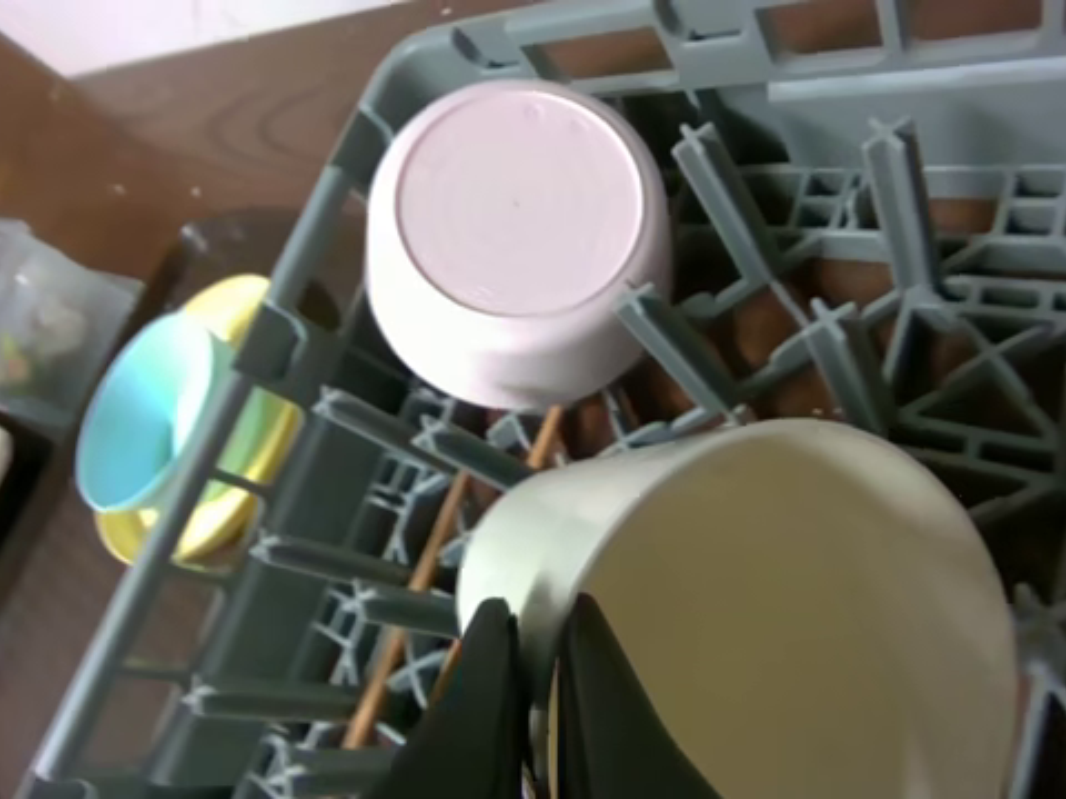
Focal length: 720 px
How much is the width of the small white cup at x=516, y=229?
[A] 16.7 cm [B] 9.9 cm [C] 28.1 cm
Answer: [B] 9.9 cm
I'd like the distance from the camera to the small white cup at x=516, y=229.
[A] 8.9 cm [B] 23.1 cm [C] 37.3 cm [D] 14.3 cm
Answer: [B] 23.1 cm
